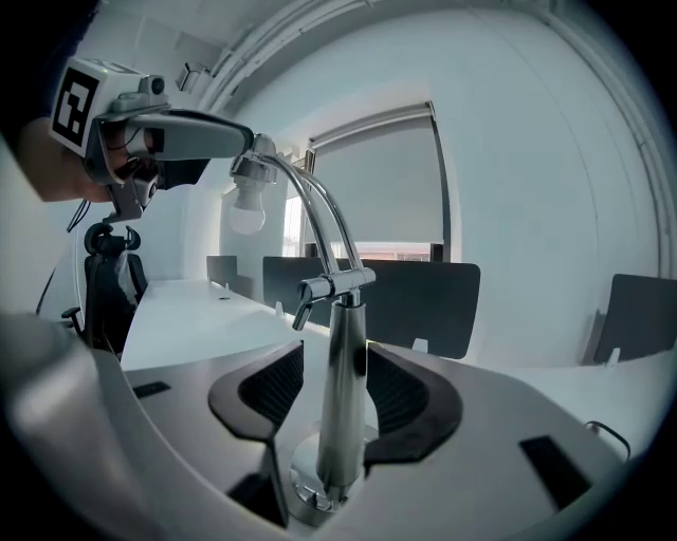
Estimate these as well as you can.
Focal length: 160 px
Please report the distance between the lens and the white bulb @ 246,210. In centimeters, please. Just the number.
18.1

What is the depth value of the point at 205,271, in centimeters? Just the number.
152.8

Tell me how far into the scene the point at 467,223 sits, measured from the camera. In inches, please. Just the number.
14.1

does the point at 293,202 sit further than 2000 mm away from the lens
no

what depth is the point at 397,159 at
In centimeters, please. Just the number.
64.0

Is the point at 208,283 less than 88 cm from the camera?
no

